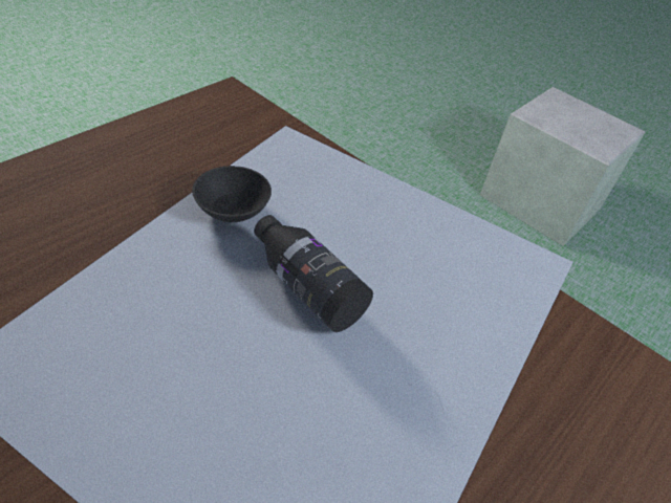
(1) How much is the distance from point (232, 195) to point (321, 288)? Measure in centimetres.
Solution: 21.8
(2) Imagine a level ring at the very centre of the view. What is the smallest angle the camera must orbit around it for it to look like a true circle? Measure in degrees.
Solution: 45
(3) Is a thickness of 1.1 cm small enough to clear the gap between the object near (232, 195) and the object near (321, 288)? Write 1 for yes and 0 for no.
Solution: 1
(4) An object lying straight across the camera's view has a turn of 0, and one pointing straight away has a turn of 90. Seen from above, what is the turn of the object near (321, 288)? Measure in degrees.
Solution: 49
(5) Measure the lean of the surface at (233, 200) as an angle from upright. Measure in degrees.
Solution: 90
